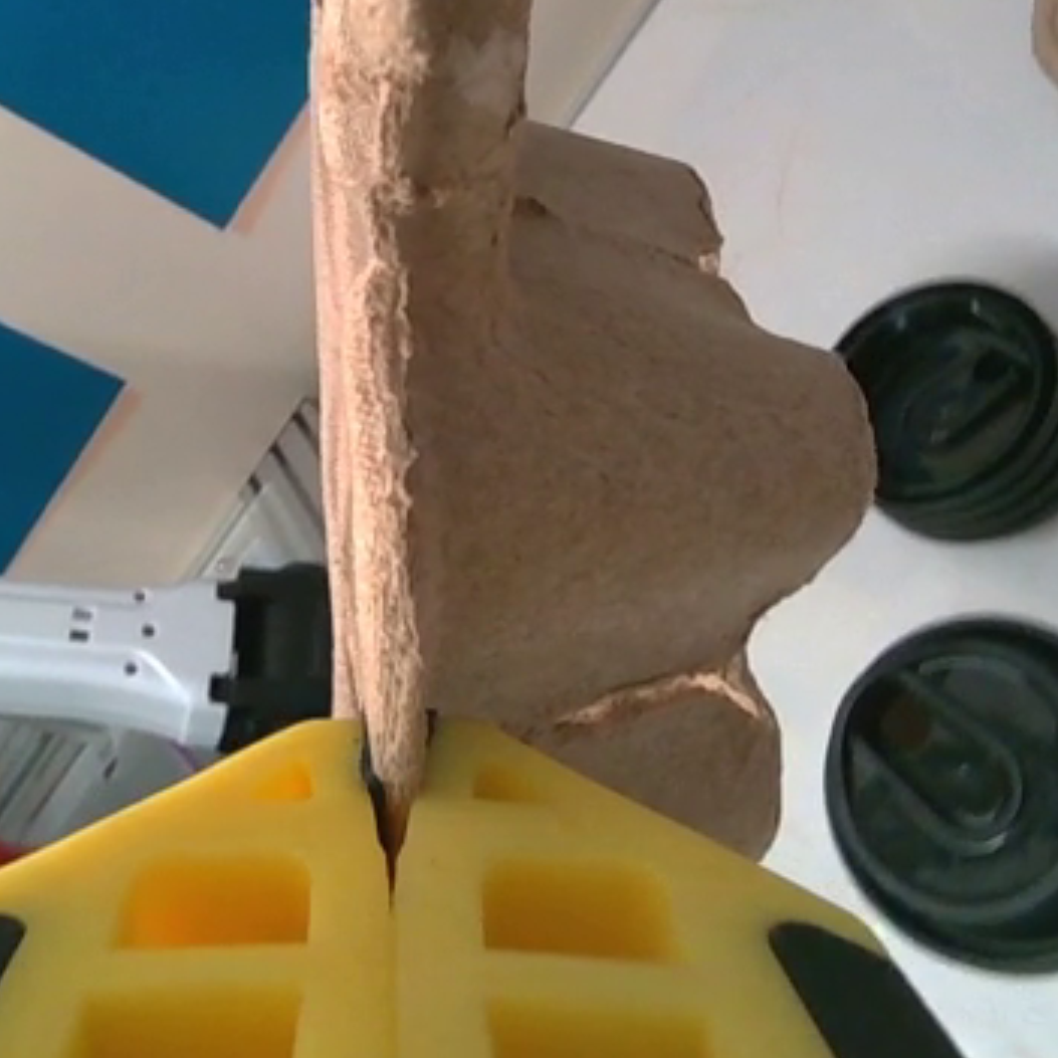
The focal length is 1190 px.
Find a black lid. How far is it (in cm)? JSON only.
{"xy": [1002, 779], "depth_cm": 29.2}
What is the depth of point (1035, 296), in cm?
46.8
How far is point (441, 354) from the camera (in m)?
0.077
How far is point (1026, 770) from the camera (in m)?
0.289
